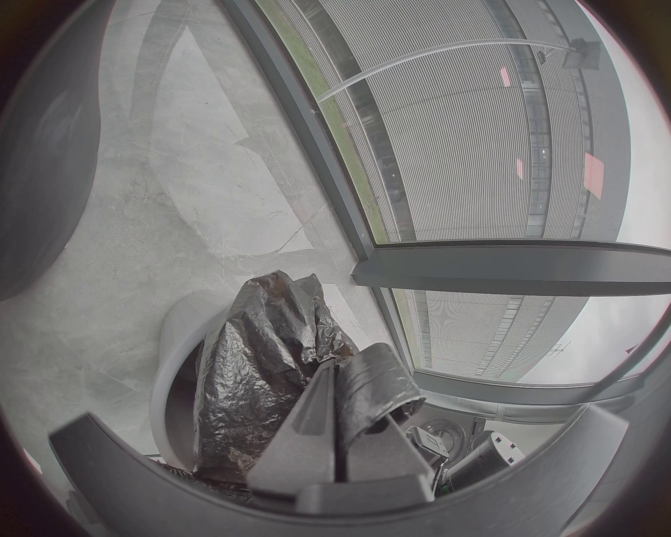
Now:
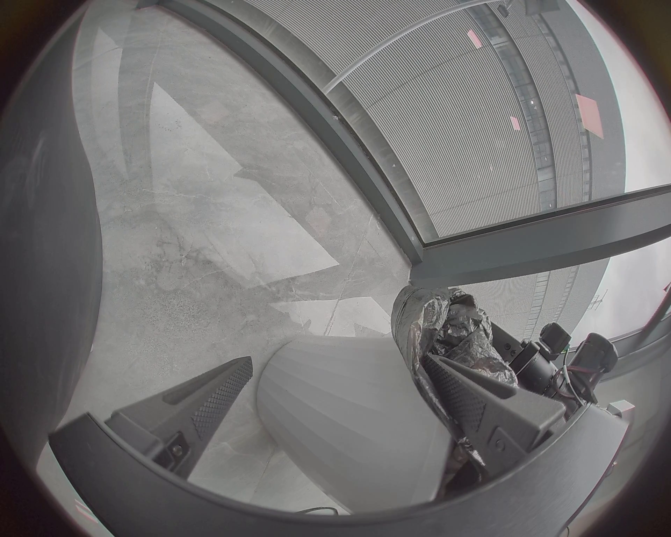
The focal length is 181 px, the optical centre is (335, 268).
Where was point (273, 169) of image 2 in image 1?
[236, 145]
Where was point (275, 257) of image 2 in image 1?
[216, 214]
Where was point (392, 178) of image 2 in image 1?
[352, 175]
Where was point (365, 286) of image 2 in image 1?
[297, 263]
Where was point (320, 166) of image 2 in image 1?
[284, 151]
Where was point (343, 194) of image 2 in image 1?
[299, 179]
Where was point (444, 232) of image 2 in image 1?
[394, 237]
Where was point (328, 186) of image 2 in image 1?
[285, 168]
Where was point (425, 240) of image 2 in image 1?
[377, 241]
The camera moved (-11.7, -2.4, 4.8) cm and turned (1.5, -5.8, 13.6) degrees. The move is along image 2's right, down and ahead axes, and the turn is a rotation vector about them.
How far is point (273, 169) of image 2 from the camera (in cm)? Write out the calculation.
Match in image 1: (236, 145)
Lens distortion: too large to triangulate
Depth ≈ 27.8 cm
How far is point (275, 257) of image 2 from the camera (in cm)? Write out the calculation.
Match in image 1: (216, 214)
Lens distortion: too large to triangulate
Depth ≈ 26.7 cm
